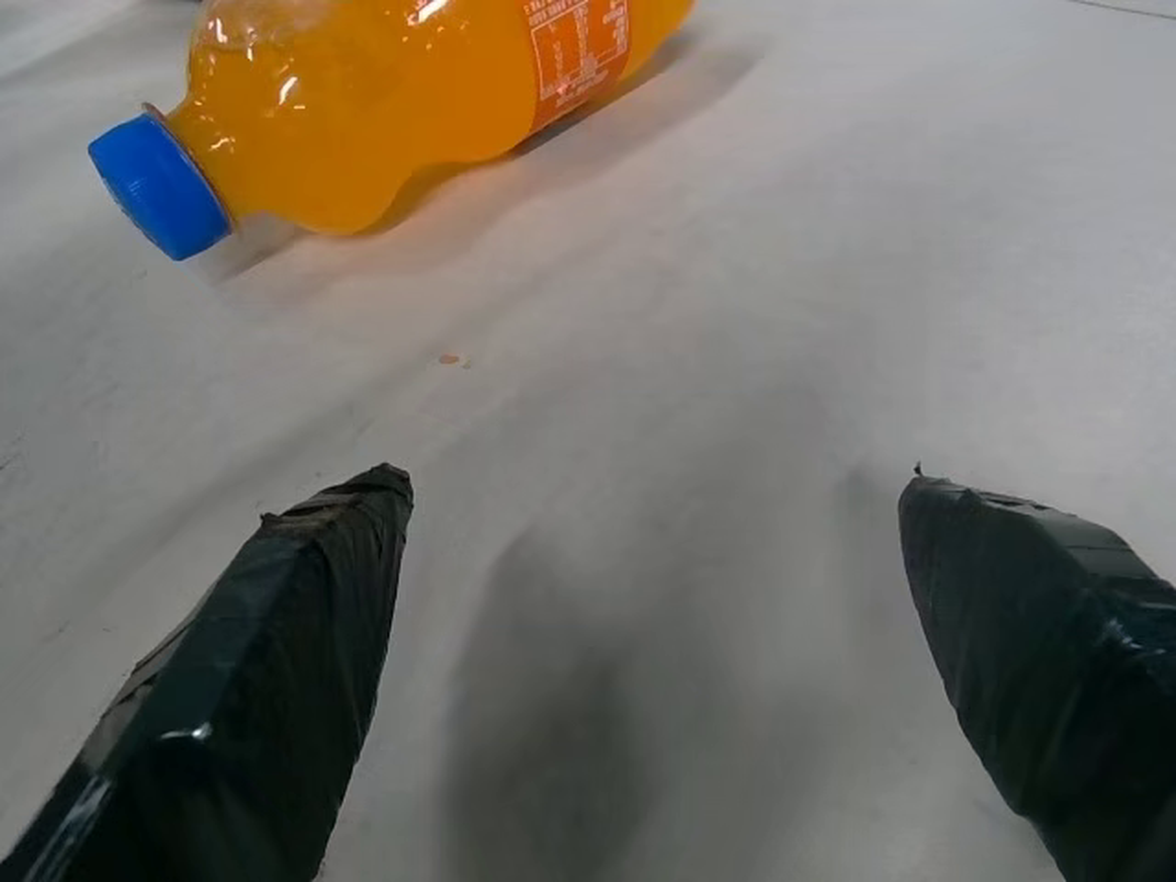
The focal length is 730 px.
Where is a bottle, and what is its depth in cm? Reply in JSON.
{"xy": [403, 92], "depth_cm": 15.9}
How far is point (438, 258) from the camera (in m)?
0.174
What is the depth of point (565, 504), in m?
0.126
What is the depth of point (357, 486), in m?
0.094
